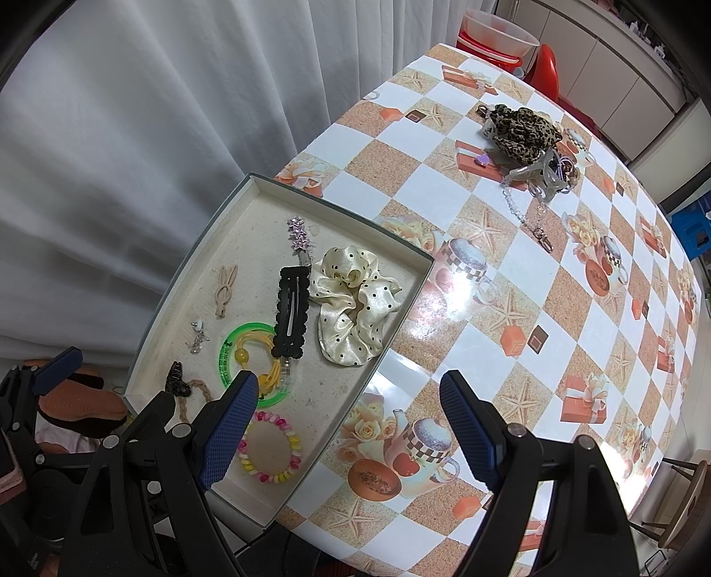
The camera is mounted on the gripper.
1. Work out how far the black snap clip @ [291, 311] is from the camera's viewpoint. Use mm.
230
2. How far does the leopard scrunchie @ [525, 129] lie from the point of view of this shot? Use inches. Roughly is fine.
9
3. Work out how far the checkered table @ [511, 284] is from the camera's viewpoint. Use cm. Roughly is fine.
24
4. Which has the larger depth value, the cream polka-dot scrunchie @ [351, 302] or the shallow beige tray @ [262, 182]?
shallow beige tray
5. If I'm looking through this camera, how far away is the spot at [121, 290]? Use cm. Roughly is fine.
47
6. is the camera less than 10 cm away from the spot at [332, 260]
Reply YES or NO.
NO
